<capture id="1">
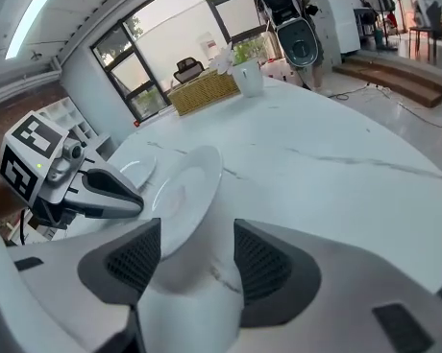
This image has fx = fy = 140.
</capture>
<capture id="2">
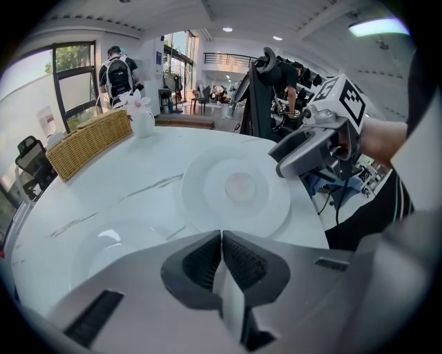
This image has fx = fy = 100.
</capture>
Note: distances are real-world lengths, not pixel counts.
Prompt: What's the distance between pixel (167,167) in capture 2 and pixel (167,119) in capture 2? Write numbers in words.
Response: ten feet

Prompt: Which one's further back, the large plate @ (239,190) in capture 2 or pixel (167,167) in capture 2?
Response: pixel (167,167) in capture 2

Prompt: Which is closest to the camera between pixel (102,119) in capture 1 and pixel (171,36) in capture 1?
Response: pixel (171,36) in capture 1

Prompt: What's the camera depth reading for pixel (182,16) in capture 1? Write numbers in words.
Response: five feet

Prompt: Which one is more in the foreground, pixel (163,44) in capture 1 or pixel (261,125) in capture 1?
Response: pixel (261,125) in capture 1

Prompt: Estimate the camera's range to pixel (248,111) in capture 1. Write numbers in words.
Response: one foot

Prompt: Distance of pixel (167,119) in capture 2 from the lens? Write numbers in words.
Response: eight feet

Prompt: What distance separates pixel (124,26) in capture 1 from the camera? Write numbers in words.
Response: five feet

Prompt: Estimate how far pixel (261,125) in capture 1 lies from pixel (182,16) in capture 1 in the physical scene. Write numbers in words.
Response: eleven feet

